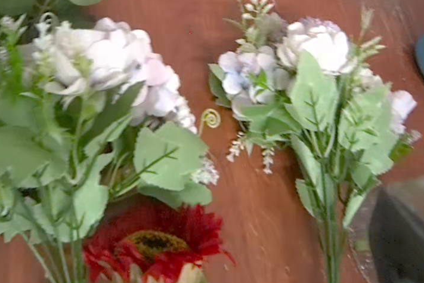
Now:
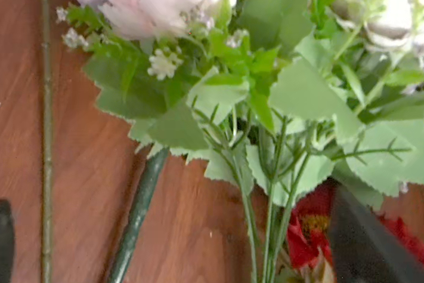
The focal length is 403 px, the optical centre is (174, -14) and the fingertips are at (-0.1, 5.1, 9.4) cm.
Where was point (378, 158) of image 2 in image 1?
[162, 165]
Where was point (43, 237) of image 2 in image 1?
out of view
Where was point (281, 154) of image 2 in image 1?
[54, 201]
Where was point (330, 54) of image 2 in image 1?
[42, 115]
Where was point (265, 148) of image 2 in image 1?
[47, 201]
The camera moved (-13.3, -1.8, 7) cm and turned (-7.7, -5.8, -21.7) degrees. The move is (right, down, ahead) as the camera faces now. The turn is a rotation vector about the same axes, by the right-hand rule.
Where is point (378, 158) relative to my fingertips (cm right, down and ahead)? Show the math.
Match in image 1: (162, 165)
Lens distortion: small
With the camera's turn undone = (162, 165) rotated by (7.7, 5.8, 21.7) degrees = (149, 95)
Disparity in x = 149 - 378 = -229 px
Pixels from centre = 149 - 174 = -25 px
Depth = (focal length * move right - pixels from centre * move ahead) / disparity = (403 * (-13.3) - (-25) * 7) / (-229) = (-5359.9 - (-175)) / (-229) = -5184.9 / (-229) = 22.6 cm
Right of the camera ~ 11.5 cm
Down from the camera ~ 9.0 cm
From the fingertips = (right, down, depth) - fingertips = (11.5, 9.0, 22.6) - (-0.1, 5.1, 9.4) = (11.6, 3.9, 13.2) cm
Between the fingers? no
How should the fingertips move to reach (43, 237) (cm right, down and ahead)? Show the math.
Match in image 1: out of view, so can't triangulate
Depth by eye ~ 18.4 cm
Right of the camera ~ -6.0 cm
Down from the camera ~ 10.7 cm
From the fingertips = (right, down, depth) - fingertips = (-6.0, 10.7, 18.4) - (-0.1, 5.1, 9.4) = (-5.9, 5.6, 9.0) cm
Between the fingers? no
